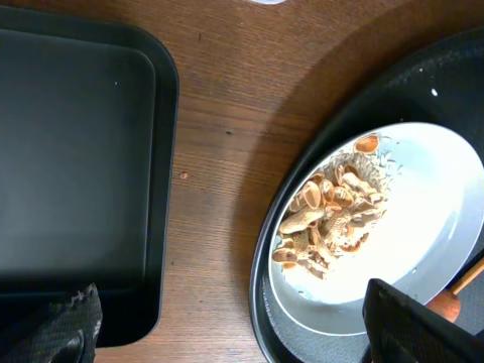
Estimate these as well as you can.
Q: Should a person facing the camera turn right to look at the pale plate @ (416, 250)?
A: No
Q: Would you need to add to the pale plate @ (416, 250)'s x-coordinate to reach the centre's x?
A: No
